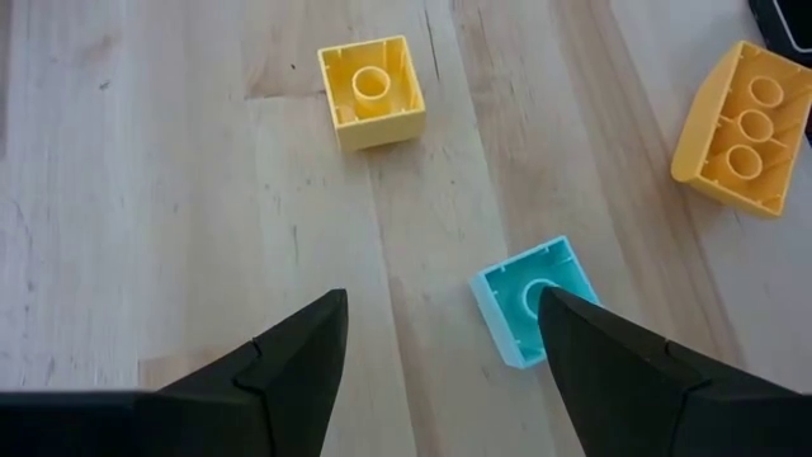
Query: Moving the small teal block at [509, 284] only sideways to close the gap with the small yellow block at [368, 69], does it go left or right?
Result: Left.
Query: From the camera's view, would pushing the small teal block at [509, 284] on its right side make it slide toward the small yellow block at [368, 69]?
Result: Yes.
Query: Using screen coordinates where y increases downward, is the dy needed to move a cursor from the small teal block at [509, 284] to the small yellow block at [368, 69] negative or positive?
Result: Negative.
